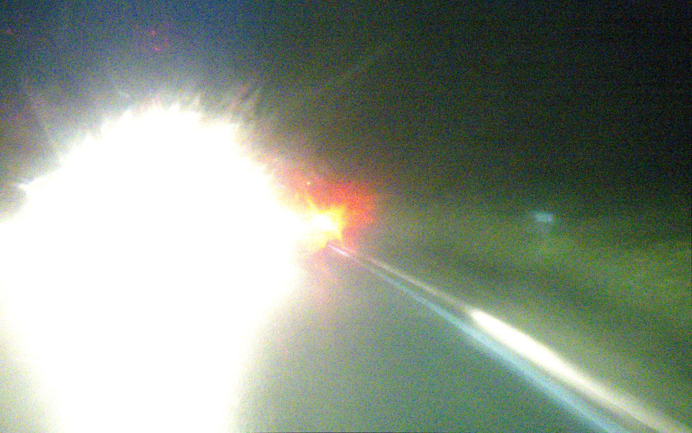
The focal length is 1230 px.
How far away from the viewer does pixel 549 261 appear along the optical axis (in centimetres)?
2022

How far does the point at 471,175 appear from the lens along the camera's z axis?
46.6 m

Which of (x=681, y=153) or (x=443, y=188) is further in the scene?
(x=443, y=188)

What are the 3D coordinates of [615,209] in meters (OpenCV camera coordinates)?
(5.70, -0.05, 25.91)

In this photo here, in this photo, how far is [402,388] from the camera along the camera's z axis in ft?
31.6

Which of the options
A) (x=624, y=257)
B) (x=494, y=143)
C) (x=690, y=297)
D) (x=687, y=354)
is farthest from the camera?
(x=494, y=143)

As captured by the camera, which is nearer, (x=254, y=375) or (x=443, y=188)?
(x=254, y=375)

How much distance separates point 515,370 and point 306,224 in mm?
12709

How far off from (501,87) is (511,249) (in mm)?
16633

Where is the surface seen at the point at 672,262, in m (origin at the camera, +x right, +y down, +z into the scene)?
(4.04, 0.61, 15.20)

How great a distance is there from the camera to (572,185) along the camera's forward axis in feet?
98.1

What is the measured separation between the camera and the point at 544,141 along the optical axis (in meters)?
33.6

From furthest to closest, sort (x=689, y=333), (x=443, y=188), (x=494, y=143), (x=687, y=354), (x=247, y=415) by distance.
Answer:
(x=443, y=188) → (x=494, y=143) → (x=689, y=333) → (x=687, y=354) → (x=247, y=415)

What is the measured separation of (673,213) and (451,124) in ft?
79.5

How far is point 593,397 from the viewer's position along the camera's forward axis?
29.9 feet

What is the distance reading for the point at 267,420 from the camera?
807cm

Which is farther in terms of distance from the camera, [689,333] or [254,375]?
[689,333]

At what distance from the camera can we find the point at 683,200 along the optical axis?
72.3 ft

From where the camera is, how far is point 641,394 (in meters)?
8.83

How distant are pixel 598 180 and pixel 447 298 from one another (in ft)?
44.9

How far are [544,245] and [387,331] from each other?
912cm

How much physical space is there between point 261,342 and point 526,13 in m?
26.5

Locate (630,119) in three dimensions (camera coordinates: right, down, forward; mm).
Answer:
(7050, -2256, 30340)
